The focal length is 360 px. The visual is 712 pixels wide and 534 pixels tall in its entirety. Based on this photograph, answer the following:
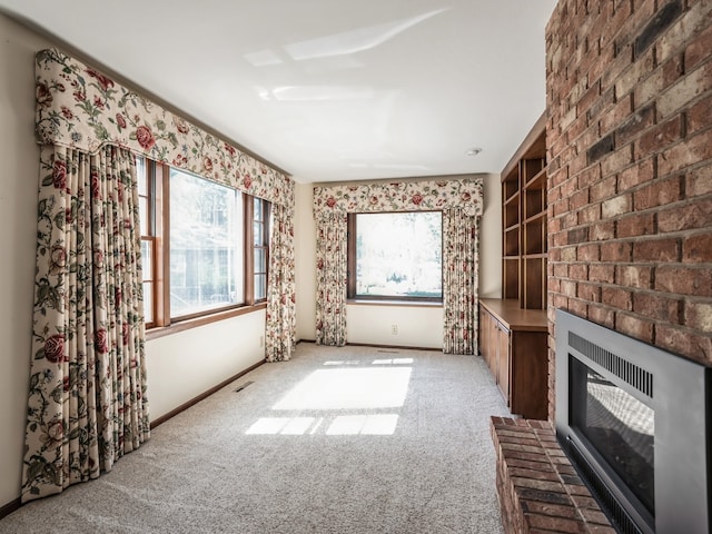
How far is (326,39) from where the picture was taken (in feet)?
6.11

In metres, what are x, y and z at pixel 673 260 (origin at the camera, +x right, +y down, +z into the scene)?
(0.79, -0.02, 0.89)

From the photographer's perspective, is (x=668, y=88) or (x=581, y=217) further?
(x=581, y=217)

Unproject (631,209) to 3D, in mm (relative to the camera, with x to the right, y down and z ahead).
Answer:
(834, -174, 1081)

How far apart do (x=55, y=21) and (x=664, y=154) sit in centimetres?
262

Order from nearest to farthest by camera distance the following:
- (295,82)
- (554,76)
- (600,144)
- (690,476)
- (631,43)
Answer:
(690,476) → (631,43) → (600,144) → (554,76) → (295,82)

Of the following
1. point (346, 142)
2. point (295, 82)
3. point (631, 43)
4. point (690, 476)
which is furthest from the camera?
point (346, 142)

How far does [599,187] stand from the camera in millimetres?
1297

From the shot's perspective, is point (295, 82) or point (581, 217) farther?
point (295, 82)

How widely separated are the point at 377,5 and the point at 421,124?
145 centimetres

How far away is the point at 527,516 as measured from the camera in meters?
1.14

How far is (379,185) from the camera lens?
4941 mm

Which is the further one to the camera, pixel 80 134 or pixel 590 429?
pixel 80 134

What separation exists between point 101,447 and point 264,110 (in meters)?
2.50

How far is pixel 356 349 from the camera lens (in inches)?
195

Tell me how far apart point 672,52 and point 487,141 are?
2.70m

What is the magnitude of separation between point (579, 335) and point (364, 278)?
401 cm

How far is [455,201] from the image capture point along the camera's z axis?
4.69 meters

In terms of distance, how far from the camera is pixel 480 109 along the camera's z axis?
2.72m

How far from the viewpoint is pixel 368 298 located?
209 inches

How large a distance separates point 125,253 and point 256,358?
88.4 inches

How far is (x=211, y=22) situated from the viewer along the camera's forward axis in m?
1.74

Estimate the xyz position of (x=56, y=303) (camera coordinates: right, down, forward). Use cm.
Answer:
(-161, 19, 191)
